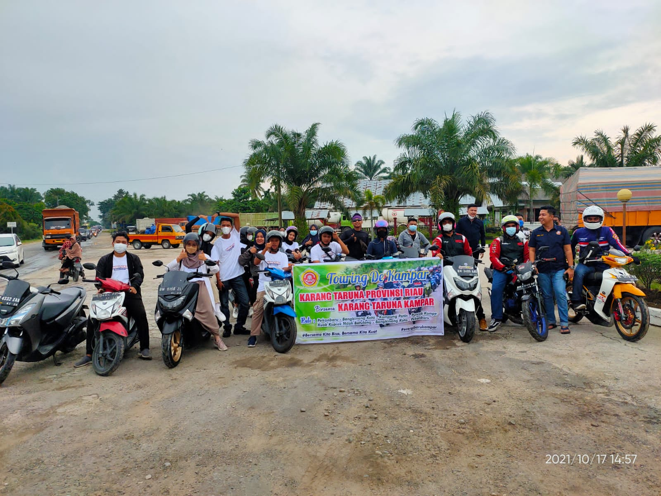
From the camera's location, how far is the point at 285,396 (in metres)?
4.28

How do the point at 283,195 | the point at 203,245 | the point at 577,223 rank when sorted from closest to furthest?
the point at 203,245 → the point at 577,223 → the point at 283,195

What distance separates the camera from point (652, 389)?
4160mm

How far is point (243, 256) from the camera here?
21.5ft

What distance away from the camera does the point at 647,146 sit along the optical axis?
26.4m

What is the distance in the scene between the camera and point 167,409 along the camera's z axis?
407cm

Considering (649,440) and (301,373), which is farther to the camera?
(301,373)

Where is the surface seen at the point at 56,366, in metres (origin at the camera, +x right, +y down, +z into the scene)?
(-3.33, 1.44, 5.45)

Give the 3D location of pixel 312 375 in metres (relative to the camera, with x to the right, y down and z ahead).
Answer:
(-0.19, 1.38, 4.82)

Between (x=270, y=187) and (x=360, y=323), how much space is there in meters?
20.0

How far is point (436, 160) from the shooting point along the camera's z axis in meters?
22.0

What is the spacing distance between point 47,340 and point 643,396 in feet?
20.5

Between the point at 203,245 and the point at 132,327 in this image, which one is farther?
the point at 203,245

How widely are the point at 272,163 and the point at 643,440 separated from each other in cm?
2245

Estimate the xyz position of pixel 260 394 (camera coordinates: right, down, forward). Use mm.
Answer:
(-682, 1422, 4340)

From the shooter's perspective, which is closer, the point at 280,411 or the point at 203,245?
the point at 280,411

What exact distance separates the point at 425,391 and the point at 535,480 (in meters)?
1.52

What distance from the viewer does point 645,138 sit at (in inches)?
1051

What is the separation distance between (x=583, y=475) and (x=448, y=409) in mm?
1177

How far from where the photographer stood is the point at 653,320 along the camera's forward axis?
6.48m

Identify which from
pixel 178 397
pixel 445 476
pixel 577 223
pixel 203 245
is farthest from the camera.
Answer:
pixel 577 223

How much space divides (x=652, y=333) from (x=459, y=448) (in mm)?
4365

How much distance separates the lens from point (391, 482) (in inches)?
113
